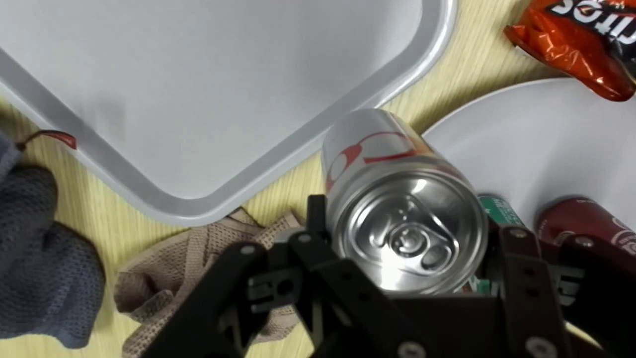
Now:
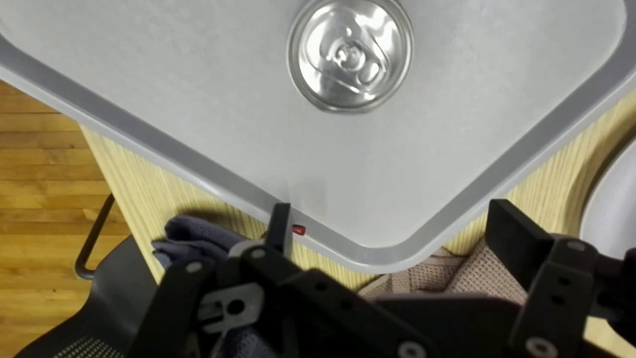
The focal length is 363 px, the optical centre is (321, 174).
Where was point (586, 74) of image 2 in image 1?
[389, 58]
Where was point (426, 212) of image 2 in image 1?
[231, 168]
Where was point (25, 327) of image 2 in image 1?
out of view
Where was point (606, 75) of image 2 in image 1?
[403, 61]
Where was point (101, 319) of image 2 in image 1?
out of view
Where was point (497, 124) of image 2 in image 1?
[304, 86]
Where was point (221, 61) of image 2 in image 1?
out of view
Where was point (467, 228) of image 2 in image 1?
[274, 198]
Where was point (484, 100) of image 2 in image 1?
[293, 56]
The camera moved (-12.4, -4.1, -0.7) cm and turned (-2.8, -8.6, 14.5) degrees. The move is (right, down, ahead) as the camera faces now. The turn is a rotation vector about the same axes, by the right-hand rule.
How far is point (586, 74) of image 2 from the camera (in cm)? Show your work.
Match in image 1: (389, 58)
Lens distortion: small
Corrected for the turn = (389, 58) rotated by (2.8, 8.6, -14.5) degrees = (413, 13)
Shift in x = 413 - 586 = -173 px
Pixels from centre = 413 - 321 = 92 px
Depth = (focal length * move right - pixels from centre * move ahead) / shift = (363 * (-12.4) - 92 * (-0.7)) / (-173) = (-4501.2 - (-64.4)) / (-173) = -4436.8 / (-173) = 25.6 cm
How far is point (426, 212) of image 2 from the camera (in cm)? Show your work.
Match in image 1: (231, 168)
Lens distortion: small
Corrected for the turn = (231, 168) rotated by (2.8, 8.6, -14.5) degrees = (286, 166)
Shift in x = 286 - 426 = -140 px
Pixels from centre = 286 - 321 = -35 px
Depth = (focal length * move right - pixels from centre * move ahead) / shift = (363 * (-12.4) - (-35) * (-0.7)) / (-140) = (-4501.2 - 24.5) / (-140) = -4525.7 / (-140) = 32.3 cm
